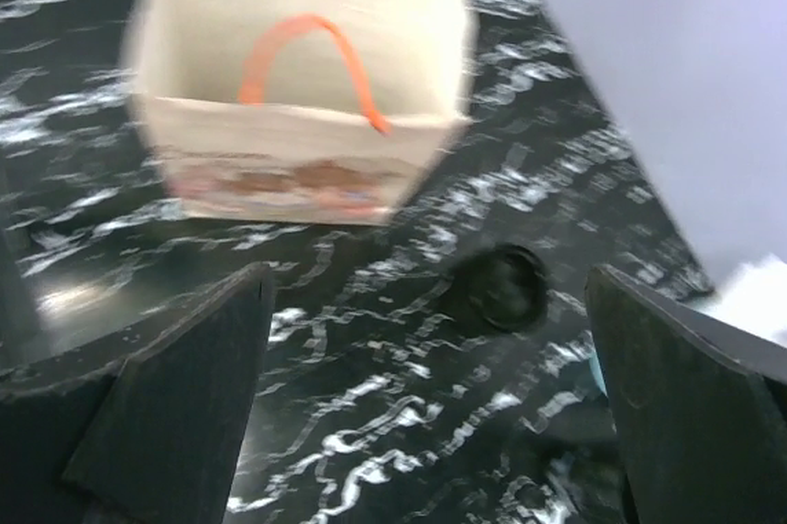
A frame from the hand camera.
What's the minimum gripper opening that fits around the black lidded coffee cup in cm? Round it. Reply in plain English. Around 11 cm, I'd say.
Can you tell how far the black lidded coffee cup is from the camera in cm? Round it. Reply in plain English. Estimated at 55 cm.
